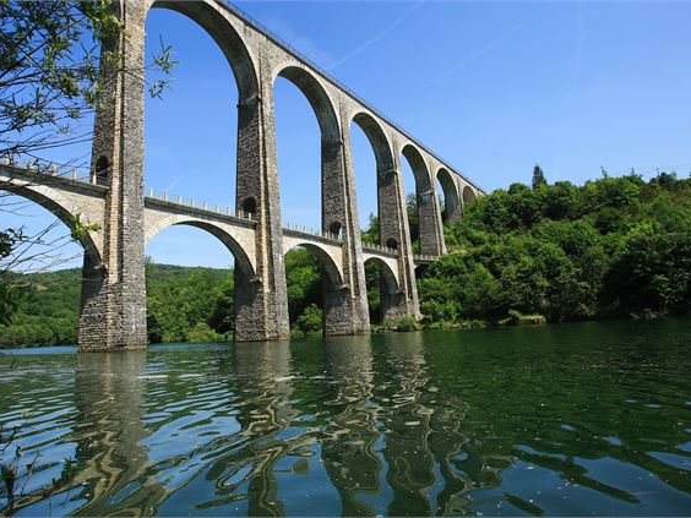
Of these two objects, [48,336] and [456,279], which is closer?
[456,279]

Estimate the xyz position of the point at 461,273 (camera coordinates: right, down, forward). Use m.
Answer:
(12.96, 1.65, 53.30)

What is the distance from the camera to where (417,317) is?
157ft

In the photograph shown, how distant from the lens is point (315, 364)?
45.3ft

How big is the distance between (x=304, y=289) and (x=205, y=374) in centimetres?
4408

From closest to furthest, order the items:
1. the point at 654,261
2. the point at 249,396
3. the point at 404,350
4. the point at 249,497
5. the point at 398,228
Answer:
the point at 249,497 < the point at 249,396 < the point at 404,350 < the point at 654,261 < the point at 398,228

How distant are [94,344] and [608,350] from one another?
2038 cm

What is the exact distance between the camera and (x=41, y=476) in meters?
4.20

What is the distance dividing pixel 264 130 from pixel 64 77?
2914 cm

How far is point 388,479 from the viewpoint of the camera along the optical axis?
3803 millimetres

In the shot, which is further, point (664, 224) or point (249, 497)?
point (664, 224)

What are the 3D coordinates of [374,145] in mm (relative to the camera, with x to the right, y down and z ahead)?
(3017, -11949, 49864)

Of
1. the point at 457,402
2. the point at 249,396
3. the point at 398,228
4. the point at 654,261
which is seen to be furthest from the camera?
the point at 398,228

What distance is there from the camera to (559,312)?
44.6m

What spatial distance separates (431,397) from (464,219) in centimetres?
6557

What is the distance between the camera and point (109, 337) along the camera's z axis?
21.1 m

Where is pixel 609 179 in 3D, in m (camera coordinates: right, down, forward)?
(37.39, -11.28, 67.56)

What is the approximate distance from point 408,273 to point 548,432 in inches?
1728

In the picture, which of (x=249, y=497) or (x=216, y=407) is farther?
(x=216, y=407)

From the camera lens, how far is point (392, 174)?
49314mm

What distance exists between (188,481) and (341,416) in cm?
259

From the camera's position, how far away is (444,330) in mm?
41713

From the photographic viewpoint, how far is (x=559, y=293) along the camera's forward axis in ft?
149
